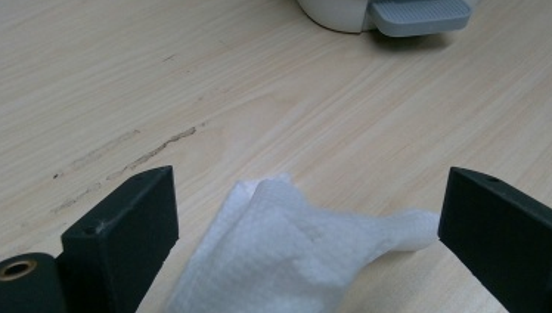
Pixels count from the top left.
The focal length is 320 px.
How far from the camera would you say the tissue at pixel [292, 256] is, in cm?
11.4 centimetres
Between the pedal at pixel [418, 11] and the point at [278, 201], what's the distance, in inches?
7.8 inches
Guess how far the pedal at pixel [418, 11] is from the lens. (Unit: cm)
23.1 centimetres
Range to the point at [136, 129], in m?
0.211 metres
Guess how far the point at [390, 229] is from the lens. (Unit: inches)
5.1 inches
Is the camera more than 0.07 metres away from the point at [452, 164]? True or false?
True
